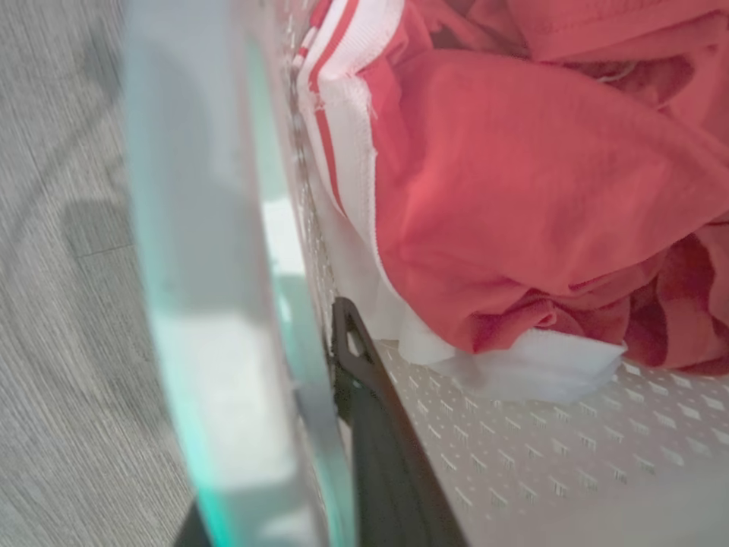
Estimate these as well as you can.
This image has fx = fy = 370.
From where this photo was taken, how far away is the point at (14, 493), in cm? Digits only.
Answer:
22.9
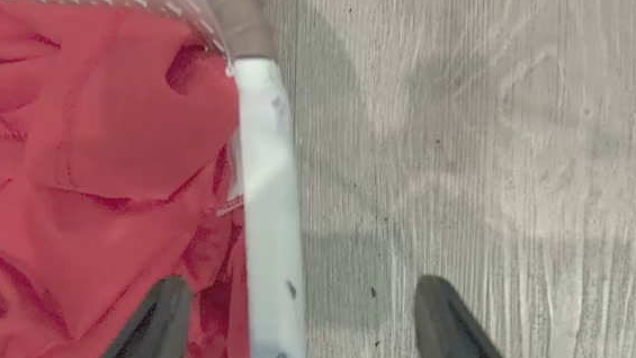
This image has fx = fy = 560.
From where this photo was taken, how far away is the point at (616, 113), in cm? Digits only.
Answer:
27.6
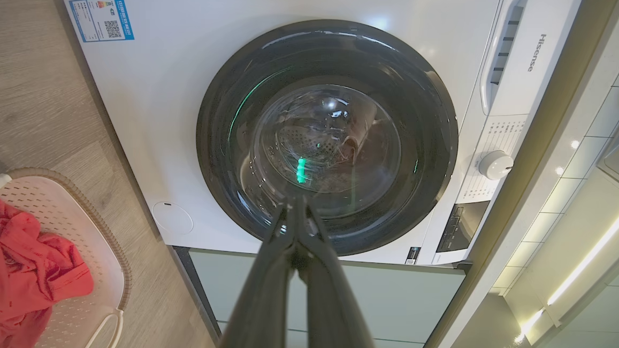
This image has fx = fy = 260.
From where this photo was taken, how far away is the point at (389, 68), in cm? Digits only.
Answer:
39.7
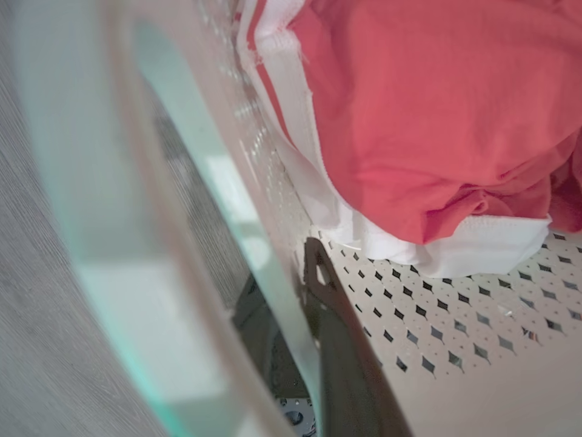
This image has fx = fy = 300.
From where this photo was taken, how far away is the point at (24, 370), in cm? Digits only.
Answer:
47.5
